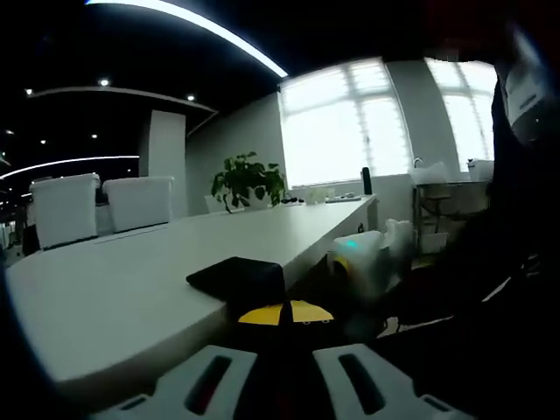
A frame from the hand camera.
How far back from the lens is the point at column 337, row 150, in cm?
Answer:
229.2cm.
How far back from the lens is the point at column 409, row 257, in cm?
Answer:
12.9cm.
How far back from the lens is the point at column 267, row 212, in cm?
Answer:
74.2cm.
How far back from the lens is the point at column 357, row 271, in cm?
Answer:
14.1cm.
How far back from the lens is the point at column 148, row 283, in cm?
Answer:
11.1cm.
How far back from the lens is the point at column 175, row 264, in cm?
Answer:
16.1cm.
